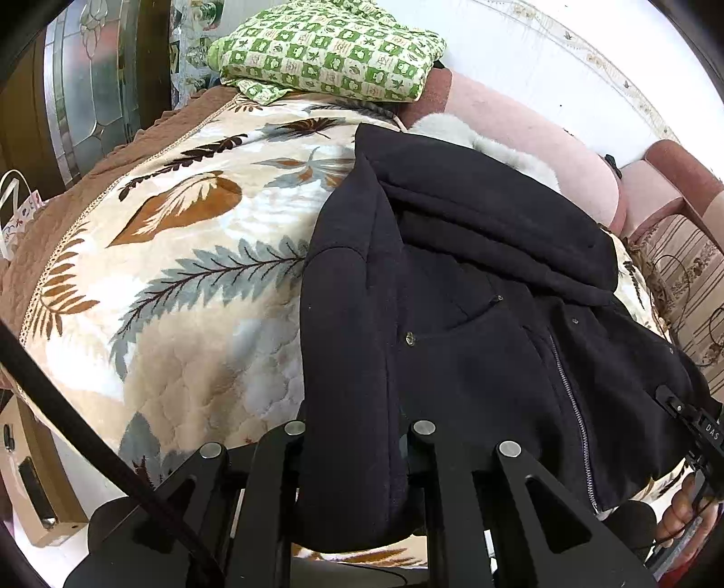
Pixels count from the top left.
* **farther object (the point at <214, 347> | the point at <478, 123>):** the point at <478, 123>
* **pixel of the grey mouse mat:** not in this picture
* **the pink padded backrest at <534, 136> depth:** 522 mm
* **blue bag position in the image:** not found
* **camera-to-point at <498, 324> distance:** 222 mm
